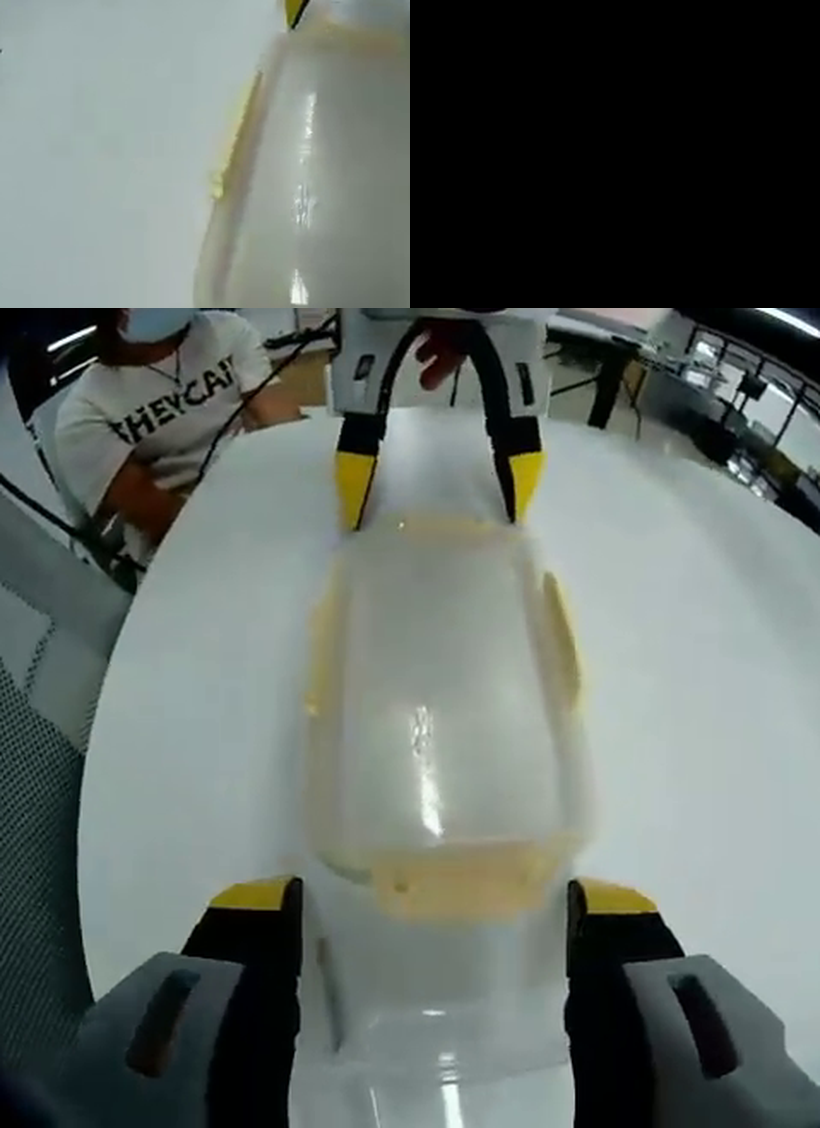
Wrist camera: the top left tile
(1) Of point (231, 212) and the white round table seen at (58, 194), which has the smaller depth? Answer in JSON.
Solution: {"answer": "point (231, 212)"}
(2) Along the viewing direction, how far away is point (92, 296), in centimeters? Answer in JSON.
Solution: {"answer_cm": 15.4}
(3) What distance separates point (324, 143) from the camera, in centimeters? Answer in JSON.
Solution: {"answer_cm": 15.8}
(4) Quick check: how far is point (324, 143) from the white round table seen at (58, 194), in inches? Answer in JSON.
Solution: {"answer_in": 6.3}
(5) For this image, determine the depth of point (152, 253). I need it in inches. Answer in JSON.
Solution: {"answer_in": 6.1}
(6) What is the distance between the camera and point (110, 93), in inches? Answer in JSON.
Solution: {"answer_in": 8.8}
